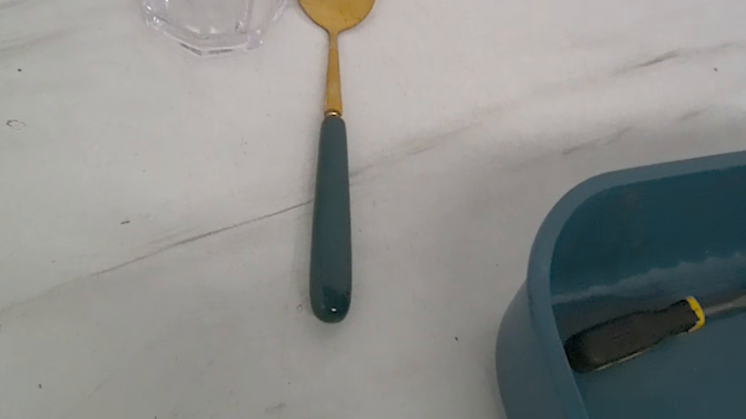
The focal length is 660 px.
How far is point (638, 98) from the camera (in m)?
0.34
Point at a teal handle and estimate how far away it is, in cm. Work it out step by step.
Pixel: (333, 152)
Opposite edges: (331, 115), (331, 322)
Apparent span = 322 - 115 = 207 px
Actual span ≈ 8.3 cm
Depth = focal length * actual span / apparent span = 660 * 8.3 / 207 = 26.5 cm
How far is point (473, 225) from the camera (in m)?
0.28
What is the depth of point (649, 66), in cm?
35.0
